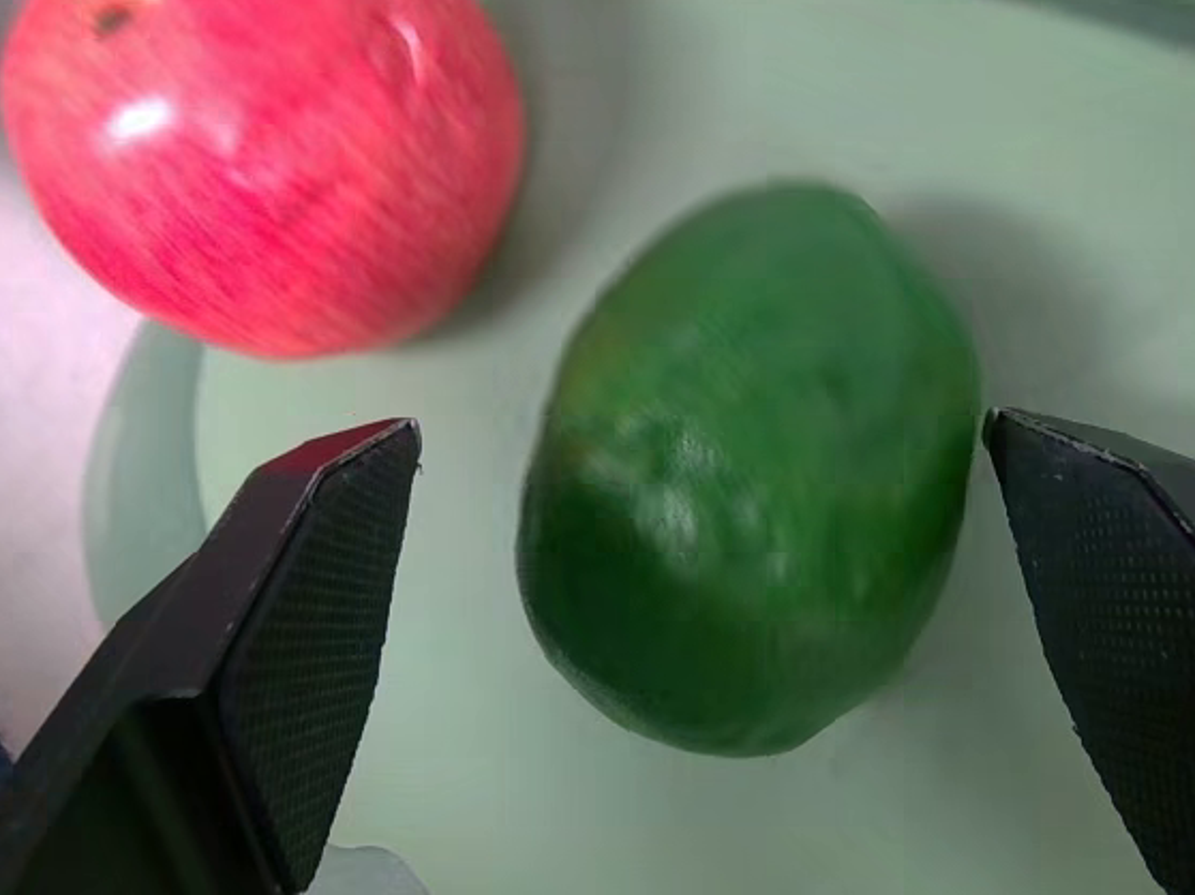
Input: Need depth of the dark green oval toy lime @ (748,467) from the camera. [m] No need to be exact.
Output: About 0.09 metres from the camera.
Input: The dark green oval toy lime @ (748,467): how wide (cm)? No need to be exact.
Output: My estimate is 5 centimetres.
